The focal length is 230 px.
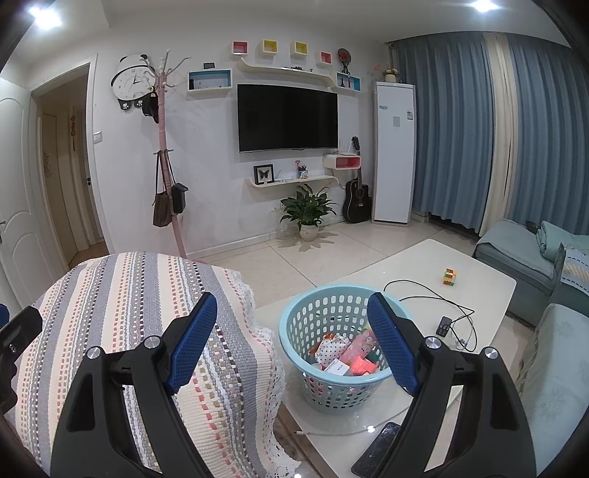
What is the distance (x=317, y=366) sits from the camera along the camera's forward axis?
1.462 feet

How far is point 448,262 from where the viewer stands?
1012mm

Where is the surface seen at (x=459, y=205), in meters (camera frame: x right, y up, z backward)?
(1.882, 0.385, -2.053)

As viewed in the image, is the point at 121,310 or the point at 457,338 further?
the point at 457,338

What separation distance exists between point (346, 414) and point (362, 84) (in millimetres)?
2984

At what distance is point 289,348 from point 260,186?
172.6 cm

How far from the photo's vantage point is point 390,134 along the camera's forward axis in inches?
85.38

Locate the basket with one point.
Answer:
[333,368]

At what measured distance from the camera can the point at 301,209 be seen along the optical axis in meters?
2.071

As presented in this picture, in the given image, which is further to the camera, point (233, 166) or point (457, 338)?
point (233, 166)

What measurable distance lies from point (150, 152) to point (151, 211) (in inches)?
19.35

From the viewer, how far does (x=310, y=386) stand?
1.244ft

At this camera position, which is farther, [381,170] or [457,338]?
[381,170]

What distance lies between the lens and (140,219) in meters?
1.585

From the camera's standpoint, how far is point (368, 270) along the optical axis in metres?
1.026

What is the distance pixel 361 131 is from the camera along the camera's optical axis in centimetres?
242.5

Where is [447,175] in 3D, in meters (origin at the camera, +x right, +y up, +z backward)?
(1.778, 0.734, -2.114)

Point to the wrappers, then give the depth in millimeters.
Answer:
(346, 355), 463 millimeters

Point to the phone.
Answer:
[376,450]

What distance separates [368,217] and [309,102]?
153.0 centimetres
